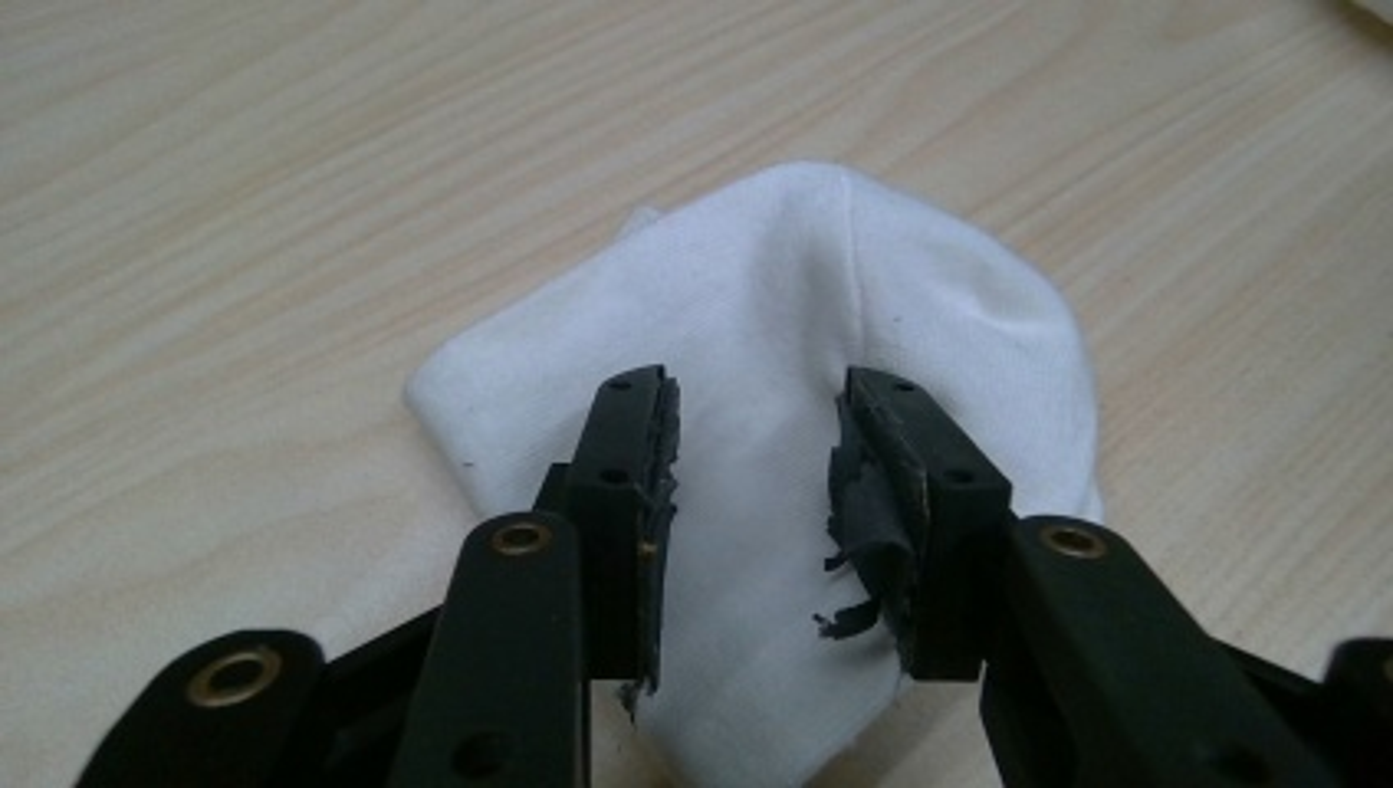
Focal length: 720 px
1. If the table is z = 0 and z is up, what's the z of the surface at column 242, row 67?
0.0 cm
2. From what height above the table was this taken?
10.8 cm
